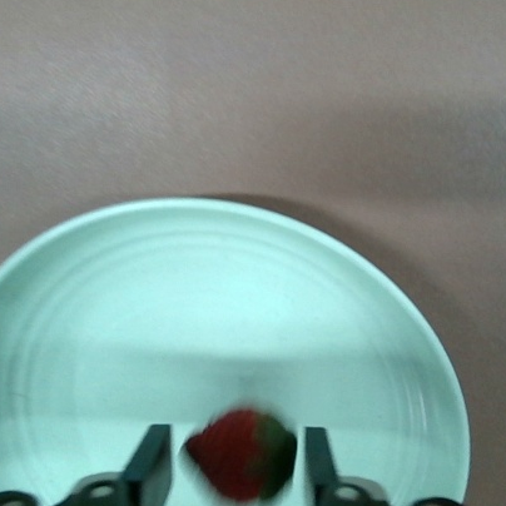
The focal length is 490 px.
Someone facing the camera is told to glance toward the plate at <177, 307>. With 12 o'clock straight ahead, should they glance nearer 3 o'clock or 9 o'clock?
3 o'clock
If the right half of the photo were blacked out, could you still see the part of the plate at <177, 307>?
yes
